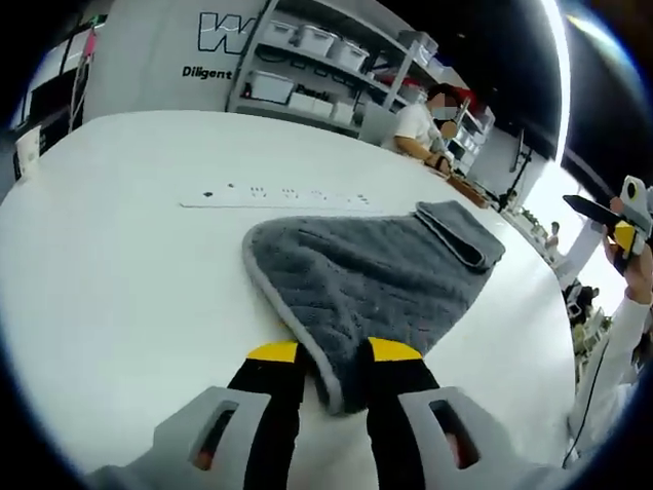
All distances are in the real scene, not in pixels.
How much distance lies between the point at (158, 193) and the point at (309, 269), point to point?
185 millimetres.
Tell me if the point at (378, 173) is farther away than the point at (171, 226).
Yes.
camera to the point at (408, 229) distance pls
276 millimetres.
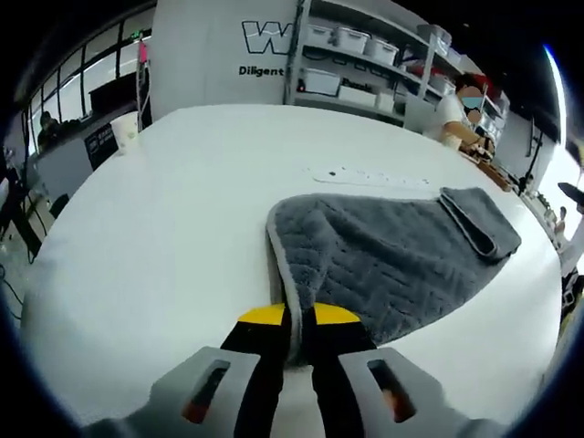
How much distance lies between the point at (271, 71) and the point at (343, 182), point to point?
2307 millimetres.
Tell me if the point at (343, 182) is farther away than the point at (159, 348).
Yes.
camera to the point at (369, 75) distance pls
1938 millimetres.
